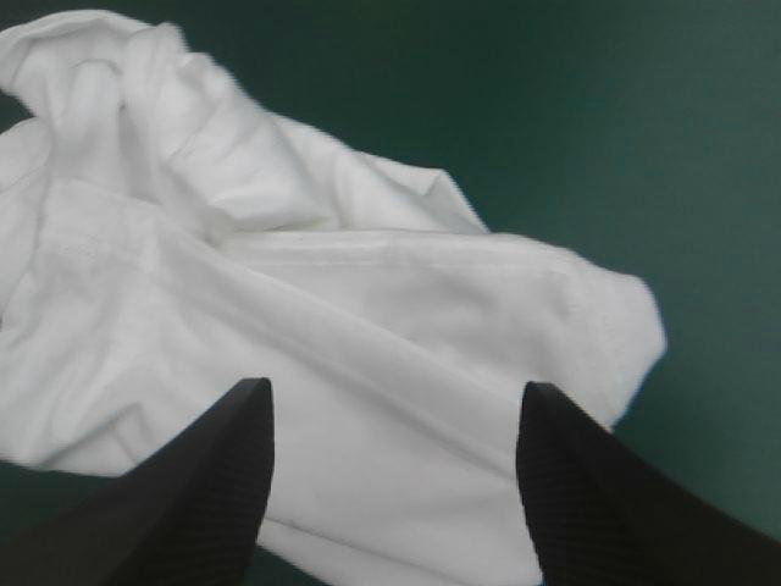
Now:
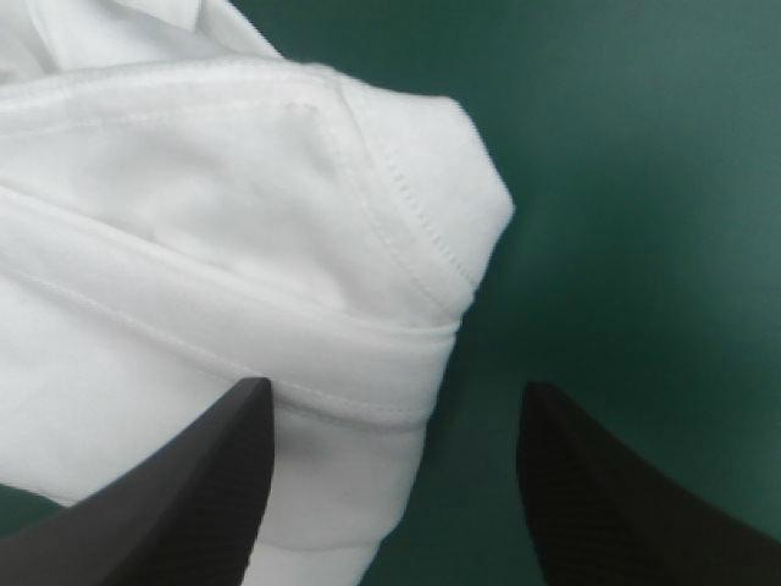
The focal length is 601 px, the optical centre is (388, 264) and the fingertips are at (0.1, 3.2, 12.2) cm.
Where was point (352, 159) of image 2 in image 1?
[581, 309]
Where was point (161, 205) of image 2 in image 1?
[435, 323]
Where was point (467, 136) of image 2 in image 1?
[648, 302]
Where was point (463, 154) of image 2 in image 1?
[644, 313]
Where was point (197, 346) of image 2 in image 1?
[444, 422]
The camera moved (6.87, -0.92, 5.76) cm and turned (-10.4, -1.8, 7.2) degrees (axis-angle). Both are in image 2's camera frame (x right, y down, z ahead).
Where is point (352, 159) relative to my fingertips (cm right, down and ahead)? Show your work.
In image 1: (581, 309)
Lens distortion: small
Corrected for the turn = (581, 309) rotated by (10.4, 1.8, -7.2) degrees = (601, 173)
Disparity in x = 601 - 352 = 249 px
Pixels from centre = 601 - 388 = 213 px
Depth = (focal length * move right - pixels from centre * move ahead) / disparity = (601 * 6.87 - 213 * 5.76) / 249 = (4128.87 - 1226.88) / 249 = 2901.99 / 249 = 11.7 cm
Right of the camera = (x - centre x) * depth / focal length = (352 - 388) * 11.7 / 601 = -0.7 cm
Down from the camera = (y - centre y) * depth / focal length = (159 - 264) * 11.7 / 601 = -2.0 cm
Offset = (right, down, depth) - fingertips = (-0.7, -2.0, 11.7) - (0.1, 3.2, 12.2) = (-0.8, -5.2, -0.5) cm
Would closing now pinch that exact spot? no
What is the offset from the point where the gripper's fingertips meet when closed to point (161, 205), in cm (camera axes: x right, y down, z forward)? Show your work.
In image 1: (435, 323)
Lens distortion: small
Corrected for the turn = (435, 323) rotated by (10.4, 1.8, -7.2) degrees = (454, 206)
Disparity in x = 454 - 161 = 293 px
Pixels from centre = 454 - 388 = 66 px
Depth = (focal length * move right - pixels from centre * move ahead) / disparity = (601 * 6.87 - 66 * 5.76) / 293 = (4128.87 - 380.16) / 293 = 3748.71 / 293 = 12.8 cm
Right of the camera = (x - centre x) * depth / focal length = (161 - 388) * 12.8 / 601 = -4.8 cm
Down from the camera = (y - centre y) * depth / focal length = (205 - 264) * 12.8 / 601 = -1.3 cm
Offset = (right, down, depth) - fingertips = (-4.8, -1.3, 12.8) - (0.1, 3.2, 12.2) = (-4.9, -4.5, 0.6) cm
Would closing now pinch that exact spot? no
